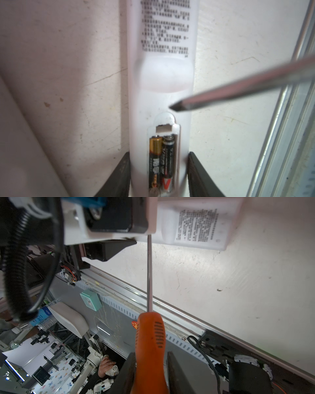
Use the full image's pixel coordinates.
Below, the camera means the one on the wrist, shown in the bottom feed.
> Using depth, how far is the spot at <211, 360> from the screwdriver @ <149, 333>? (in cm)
29.8 cm
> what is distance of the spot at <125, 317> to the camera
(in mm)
384 mm
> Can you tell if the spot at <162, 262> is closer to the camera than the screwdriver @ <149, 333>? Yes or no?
No
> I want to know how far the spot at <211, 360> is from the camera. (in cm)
29.0 cm
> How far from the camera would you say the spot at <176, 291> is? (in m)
0.224 m
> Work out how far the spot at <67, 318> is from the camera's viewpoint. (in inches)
22.9 in
